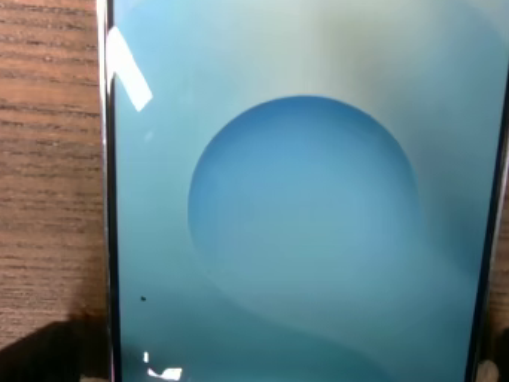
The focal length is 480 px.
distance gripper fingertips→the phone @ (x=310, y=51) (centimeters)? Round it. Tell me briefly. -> 6 centimetres in a straight line.
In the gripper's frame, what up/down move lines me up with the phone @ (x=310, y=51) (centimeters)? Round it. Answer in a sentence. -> Move the gripper 6 centimetres up.
